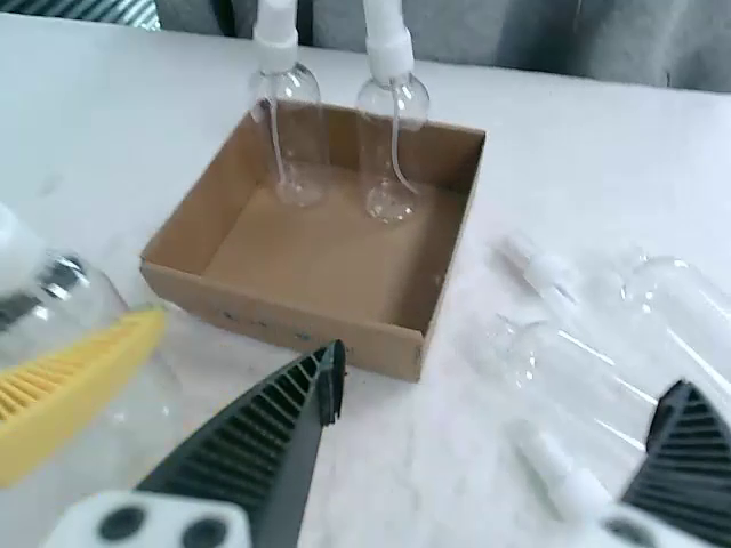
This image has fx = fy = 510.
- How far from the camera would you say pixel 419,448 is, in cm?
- 25.8 cm
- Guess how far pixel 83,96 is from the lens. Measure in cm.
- 43.3 cm
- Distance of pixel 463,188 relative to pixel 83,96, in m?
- 0.329 m
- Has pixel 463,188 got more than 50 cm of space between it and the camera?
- No
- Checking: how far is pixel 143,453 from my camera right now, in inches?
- 10.2 in
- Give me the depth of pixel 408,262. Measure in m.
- 0.320 m
